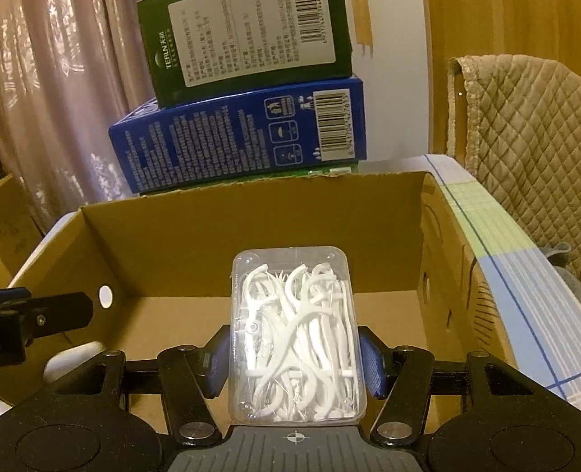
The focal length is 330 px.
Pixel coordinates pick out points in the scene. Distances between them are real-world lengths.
The spot at column 457, row 350 is how far from the spot at column 13, row 199?
Answer: 1.312 meters.
I'd like the distance from the camera to the spot at column 96, row 335.
Answer: 0.302 meters.
distance from camera to the spot at column 481, row 50?
Answer: 0.454 meters.
Camera distance of the spot at column 13, row 199?
Answer: 0.894 meters.
